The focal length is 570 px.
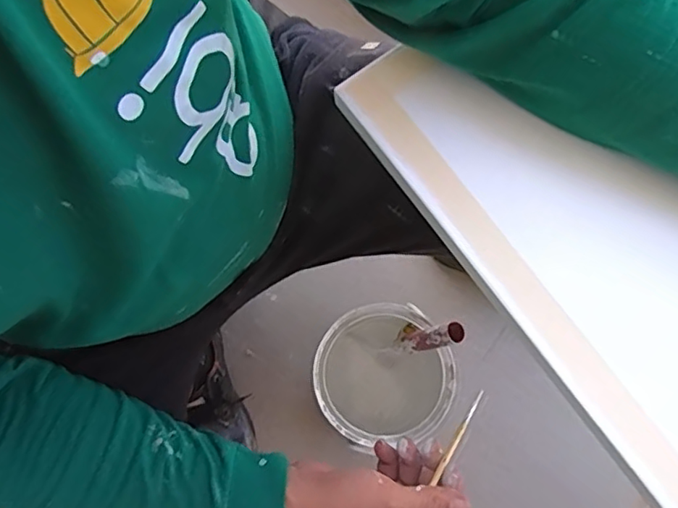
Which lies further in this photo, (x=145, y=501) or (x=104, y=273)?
(x=145, y=501)

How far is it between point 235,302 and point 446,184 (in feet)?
0.811

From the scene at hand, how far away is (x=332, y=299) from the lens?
3.022ft

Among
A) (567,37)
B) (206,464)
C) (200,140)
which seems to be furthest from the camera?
(206,464)

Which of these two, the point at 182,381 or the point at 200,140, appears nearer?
the point at 200,140

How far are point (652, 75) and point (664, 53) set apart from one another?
1.1cm

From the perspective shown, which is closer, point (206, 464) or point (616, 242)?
point (616, 242)

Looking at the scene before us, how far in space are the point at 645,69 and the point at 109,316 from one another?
1.175 feet

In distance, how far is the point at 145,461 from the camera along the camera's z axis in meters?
0.401

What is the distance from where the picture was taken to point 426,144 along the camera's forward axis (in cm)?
34.5

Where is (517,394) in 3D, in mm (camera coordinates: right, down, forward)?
(272, 215, 867)

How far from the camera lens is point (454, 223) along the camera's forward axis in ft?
1.104

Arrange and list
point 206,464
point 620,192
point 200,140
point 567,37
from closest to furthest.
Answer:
1. point 567,37
2. point 200,140
3. point 620,192
4. point 206,464

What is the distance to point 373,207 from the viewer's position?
48.2 cm

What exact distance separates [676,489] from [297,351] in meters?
0.635

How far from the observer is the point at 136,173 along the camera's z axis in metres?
0.284

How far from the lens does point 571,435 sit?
0.838m

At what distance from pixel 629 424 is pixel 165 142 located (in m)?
0.294

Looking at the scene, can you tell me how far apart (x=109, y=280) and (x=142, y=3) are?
182mm

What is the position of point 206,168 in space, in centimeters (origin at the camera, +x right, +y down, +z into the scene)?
(-8.1, -5.2, 34.5)

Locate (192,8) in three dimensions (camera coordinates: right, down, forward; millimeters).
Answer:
(-67, -113, 262)

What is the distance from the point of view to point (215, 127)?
1.077ft

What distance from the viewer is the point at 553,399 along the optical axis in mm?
850
